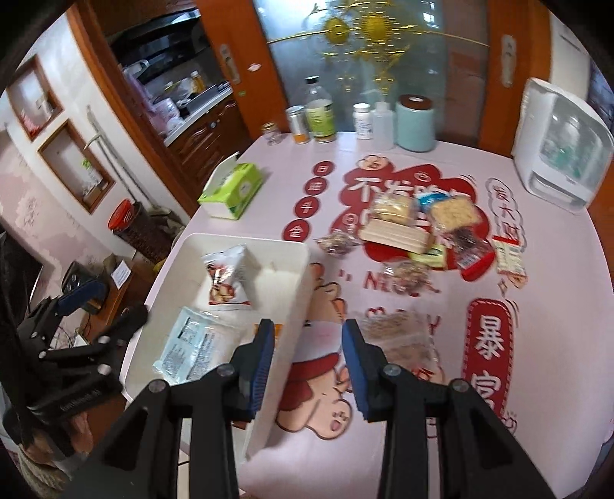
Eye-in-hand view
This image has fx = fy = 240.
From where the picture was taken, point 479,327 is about 11 in away.
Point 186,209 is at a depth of 52 in.
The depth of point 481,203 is 15 in.
